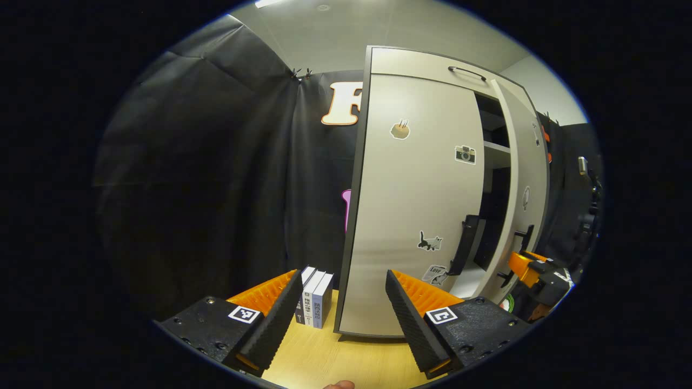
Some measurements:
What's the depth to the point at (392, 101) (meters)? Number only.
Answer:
0.300
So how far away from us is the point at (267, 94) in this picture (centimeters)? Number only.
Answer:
55.9
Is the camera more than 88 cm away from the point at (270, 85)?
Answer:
No.
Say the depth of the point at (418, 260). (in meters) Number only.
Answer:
0.315
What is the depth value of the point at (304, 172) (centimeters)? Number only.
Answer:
81.8
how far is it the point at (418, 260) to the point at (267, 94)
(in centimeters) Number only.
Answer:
85.0
